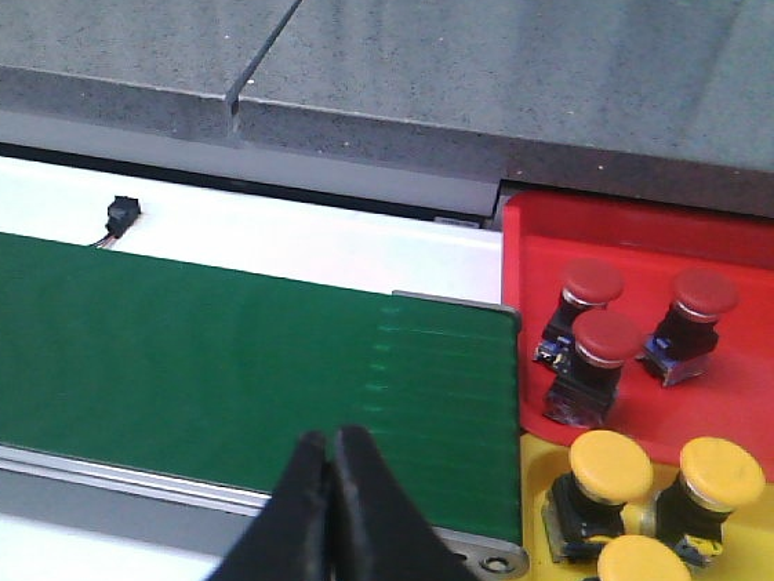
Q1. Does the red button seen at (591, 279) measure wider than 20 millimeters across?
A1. yes

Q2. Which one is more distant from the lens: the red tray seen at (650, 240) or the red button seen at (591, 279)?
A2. the red tray

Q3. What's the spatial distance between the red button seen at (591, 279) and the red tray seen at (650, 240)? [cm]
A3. 17.3 centimeters

